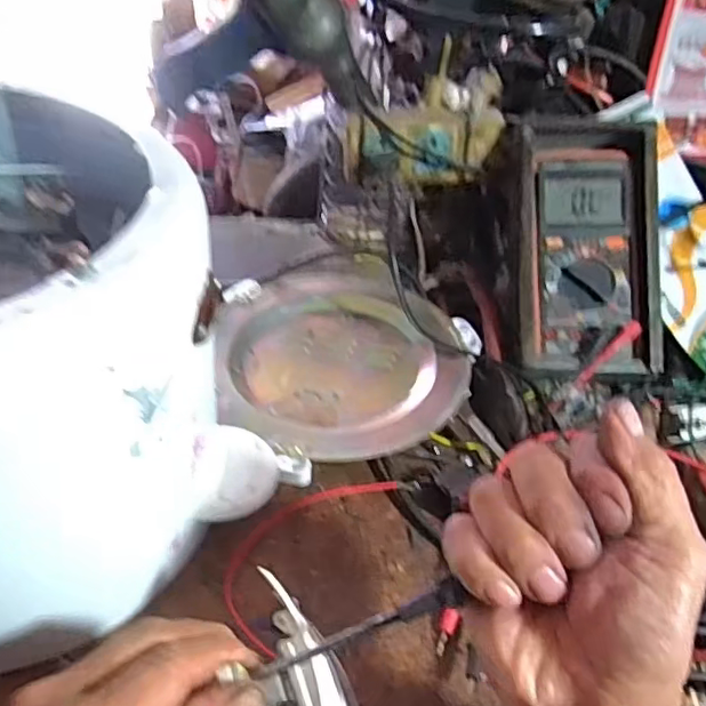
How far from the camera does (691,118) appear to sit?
64.9cm

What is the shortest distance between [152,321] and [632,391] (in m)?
0.42

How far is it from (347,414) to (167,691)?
0.27m

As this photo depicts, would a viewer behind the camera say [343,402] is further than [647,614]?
Yes

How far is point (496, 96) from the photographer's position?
644mm

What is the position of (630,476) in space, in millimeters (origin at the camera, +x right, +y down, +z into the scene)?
(103, 47, 240)

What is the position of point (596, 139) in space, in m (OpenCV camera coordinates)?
(0.209, -0.180, 0.591)

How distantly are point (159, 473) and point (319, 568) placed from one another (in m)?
0.13

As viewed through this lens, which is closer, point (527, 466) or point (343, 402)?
point (527, 466)

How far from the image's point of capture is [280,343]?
535 mm

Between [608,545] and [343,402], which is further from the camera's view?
[343,402]

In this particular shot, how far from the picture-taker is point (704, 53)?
0.69 m

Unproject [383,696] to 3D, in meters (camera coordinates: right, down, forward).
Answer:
(0.016, 0.188, 0.335)

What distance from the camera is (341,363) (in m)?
0.52

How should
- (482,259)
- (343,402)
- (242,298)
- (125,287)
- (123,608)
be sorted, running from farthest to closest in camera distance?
(482,259)
(242,298)
(343,402)
(123,608)
(125,287)

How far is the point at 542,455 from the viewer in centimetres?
26.0

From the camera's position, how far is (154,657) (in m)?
0.24

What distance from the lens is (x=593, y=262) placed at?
53.6 centimetres

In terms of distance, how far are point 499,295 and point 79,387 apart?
0.41m

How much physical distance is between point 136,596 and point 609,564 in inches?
9.62

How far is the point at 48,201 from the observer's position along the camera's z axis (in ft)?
1.12

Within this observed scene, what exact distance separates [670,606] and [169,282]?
23.1 centimetres

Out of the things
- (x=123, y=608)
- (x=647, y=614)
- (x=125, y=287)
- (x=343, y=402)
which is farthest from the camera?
(x=343, y=402)
